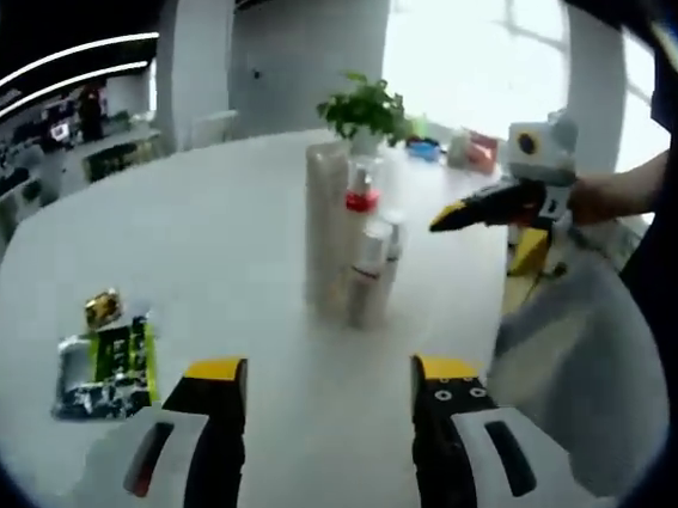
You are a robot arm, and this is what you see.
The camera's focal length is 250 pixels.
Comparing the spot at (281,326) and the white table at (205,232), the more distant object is the white table at (205,232).
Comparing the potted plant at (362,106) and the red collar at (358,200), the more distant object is the potted plant.
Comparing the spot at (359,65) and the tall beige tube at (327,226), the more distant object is the spot at (359,65).
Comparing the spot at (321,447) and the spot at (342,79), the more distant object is the spot at (342,79).
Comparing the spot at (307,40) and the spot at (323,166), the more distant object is the spot at (307,40).
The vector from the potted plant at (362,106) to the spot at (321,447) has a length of 98.8 cm.
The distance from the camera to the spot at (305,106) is 265.0 cm.
